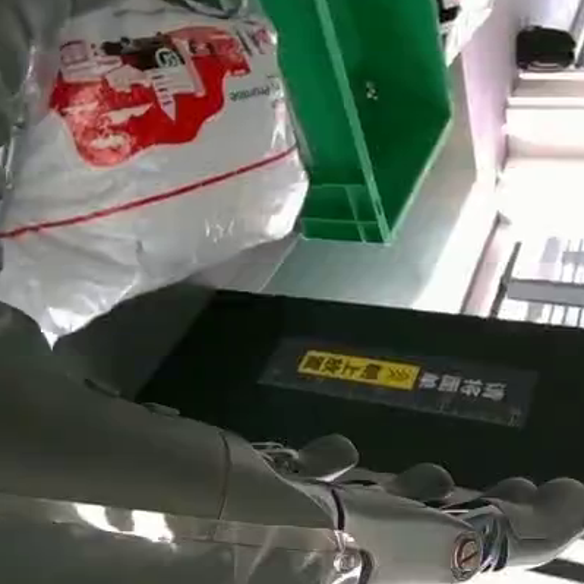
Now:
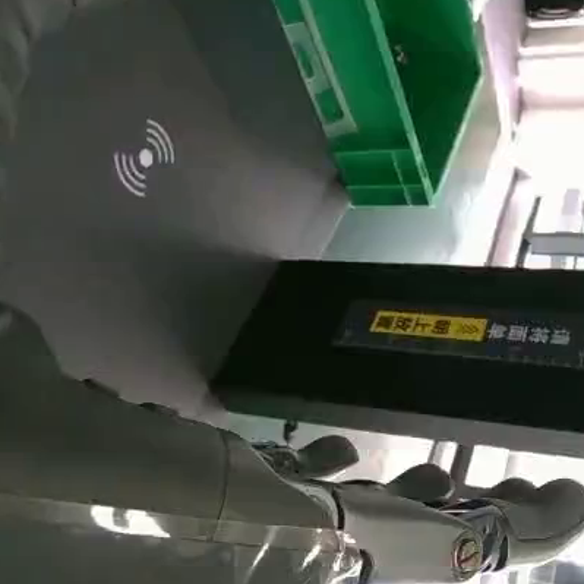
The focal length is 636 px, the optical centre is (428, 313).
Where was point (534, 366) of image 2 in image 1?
[462, 420]
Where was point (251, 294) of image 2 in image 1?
[179, 324]
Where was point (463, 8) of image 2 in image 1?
[435, 50]
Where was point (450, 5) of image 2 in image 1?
[423, 47]
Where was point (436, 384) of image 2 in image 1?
[360, 433]
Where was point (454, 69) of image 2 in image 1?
[424, 111]
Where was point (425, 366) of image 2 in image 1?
[350, 414]
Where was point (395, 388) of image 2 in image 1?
[316, 435]
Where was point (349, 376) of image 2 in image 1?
[269, 419]
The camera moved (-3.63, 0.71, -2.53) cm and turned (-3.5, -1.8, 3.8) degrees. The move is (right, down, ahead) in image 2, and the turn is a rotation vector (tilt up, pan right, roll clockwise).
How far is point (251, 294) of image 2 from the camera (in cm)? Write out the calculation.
In image 1: (179, 324)
Lens distortion: small
With the camera's turn undone = (179, 324) rotated by (3.5, 1.8, -3.8) degrees = (202, 301)
Parallax in x = 202 − 251 = -49 px
Pixels from centre = 202 − 428 = -226 px
Depth = (focal length × move right − pixels from centre × move ahead) / parallax = (636 × (-3.63) − (-226) × (-2.53)) / (-49) = (-2308.68 − 571.78) / (-49) = -2880.46 / (-49) = 58.8 cm
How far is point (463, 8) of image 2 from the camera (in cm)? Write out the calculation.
In image 1: (435, 50)
Lens distortion: small
With the camera's turn undone = (435, 50) rotated by (3.5, 1.8, -3.8) degrees = (436, 3)
Parallax in x = 436 − 463 = -27 px
Pixels from centre = 436 − 428 = 8 px
Depth = (focal length × move right − pixels from centre × move ahead) / parallax = (636 × (-3.63) − 8 × (-2.53)) / (-27) = (-2308.68 − (-20.24)) / (-27) = -2288.44 / (-27) = 84.8 cm
